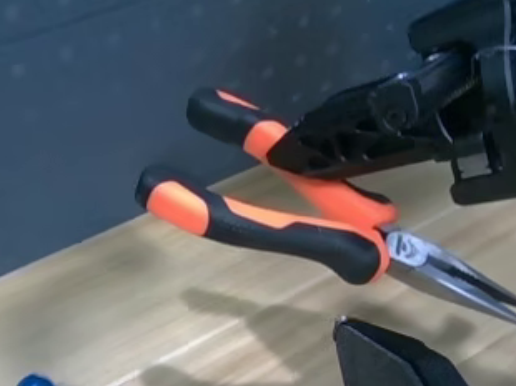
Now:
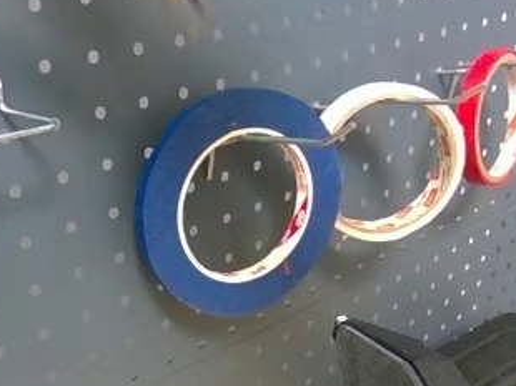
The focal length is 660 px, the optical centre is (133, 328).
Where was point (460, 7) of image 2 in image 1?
out of view
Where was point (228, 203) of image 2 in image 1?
out of view
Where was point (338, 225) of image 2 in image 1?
out of view
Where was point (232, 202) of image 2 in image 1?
out of view
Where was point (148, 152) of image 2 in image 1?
out of view
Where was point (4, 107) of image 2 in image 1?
out of view
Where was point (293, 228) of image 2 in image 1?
out of view
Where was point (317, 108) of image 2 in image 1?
out of view
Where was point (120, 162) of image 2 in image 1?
out of view
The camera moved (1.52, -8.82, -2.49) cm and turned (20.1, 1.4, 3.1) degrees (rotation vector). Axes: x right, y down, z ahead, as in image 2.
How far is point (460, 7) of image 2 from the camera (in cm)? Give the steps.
In image 1: out of view, so can't triangulate
Depth ≈ 44.3 cm
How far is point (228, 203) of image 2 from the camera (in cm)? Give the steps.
In image 1: out of view, so can't triangulate
Depth ≈ 37.0 cm
